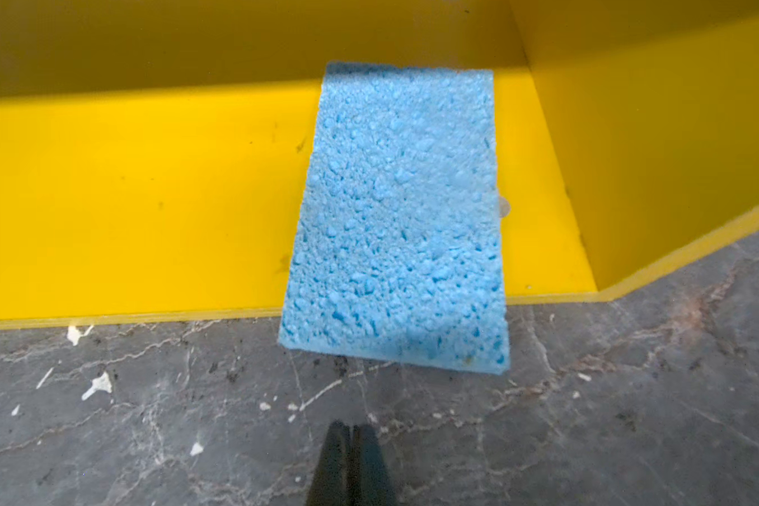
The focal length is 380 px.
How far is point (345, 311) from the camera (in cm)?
12.8
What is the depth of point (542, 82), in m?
0.175
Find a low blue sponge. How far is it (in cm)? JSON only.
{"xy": [397, 277], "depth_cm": 13.3}
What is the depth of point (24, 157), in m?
0.172
